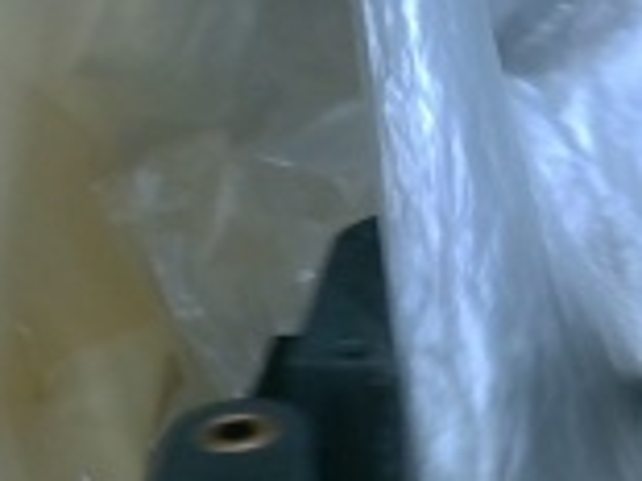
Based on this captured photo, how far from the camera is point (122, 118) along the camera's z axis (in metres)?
0.194

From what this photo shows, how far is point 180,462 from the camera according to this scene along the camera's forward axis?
0.066m

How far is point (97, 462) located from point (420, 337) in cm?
19.5

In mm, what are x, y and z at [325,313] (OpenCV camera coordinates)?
(1, 7, 82)

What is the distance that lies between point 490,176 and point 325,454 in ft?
0.103

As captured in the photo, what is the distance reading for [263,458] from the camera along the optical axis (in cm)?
6.6

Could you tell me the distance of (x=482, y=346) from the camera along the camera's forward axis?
0.263ft

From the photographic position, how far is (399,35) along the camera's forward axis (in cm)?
8.5

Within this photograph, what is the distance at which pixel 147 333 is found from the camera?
0.272m

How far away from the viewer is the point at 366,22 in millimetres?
86

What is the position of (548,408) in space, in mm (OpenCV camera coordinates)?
(22, 16, 83)

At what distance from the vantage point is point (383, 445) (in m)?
0.074

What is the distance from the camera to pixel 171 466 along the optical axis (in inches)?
2.58

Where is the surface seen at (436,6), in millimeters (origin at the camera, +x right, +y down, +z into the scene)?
(11, -23, 87)
